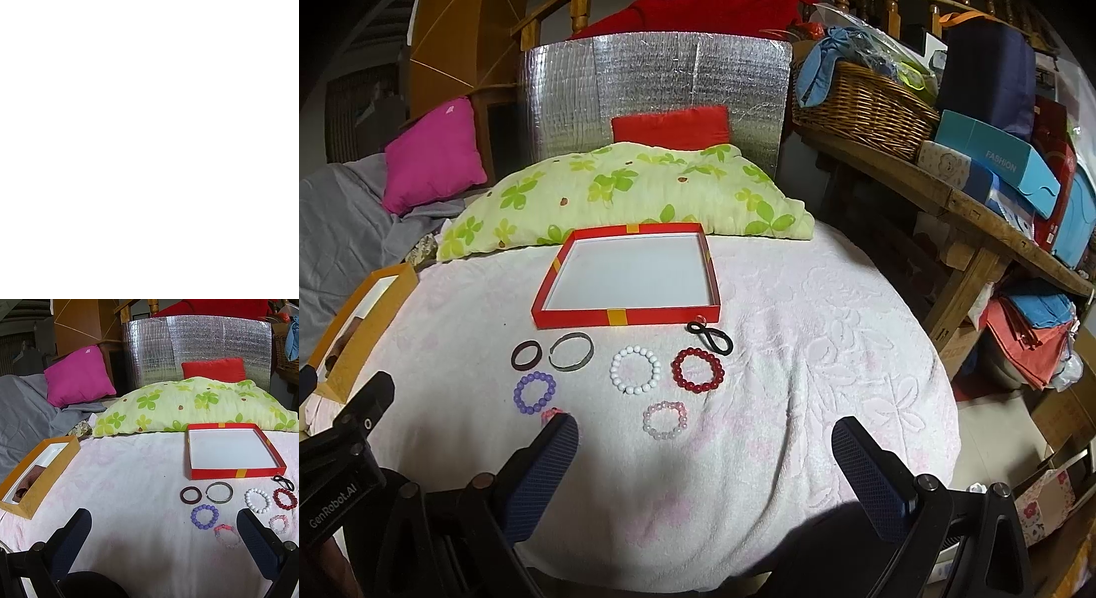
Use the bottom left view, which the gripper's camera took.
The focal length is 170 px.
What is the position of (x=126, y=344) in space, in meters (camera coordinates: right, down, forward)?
(-0.176, -0.742, 1.047)

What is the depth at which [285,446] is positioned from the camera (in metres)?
0.460

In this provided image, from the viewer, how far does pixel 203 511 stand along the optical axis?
318 millimetres

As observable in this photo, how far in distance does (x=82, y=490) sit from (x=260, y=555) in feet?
1.464

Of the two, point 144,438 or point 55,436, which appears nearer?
point 144,438

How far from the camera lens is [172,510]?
336 millimetres

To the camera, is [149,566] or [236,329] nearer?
[149,566]

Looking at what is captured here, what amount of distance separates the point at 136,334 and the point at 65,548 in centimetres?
125.5

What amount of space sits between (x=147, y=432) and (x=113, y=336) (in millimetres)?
827

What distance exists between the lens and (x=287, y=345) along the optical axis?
19.17 inches

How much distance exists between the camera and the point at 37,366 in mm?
3252

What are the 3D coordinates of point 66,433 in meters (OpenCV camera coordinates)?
(-0.373, -0.071, 0.693)

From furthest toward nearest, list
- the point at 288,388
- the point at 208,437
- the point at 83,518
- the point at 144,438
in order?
the point at 288,388
the point at 144,438
the point at 208,437
the point at 83,518

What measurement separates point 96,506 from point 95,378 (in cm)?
71.6

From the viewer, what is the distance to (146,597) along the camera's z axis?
191 millimetres

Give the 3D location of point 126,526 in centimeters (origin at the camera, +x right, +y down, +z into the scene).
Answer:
(-5.0, 15.8, 31.8)

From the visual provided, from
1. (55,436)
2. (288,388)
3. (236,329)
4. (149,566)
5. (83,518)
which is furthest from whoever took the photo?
(288,388)

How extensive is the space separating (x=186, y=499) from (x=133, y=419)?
0.399 meters

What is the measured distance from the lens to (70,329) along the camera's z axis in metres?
0.856

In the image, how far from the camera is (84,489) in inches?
17.08

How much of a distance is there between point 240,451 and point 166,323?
97.3 cm

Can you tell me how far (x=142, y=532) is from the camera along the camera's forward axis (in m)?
0.301

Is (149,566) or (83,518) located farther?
(149,566)
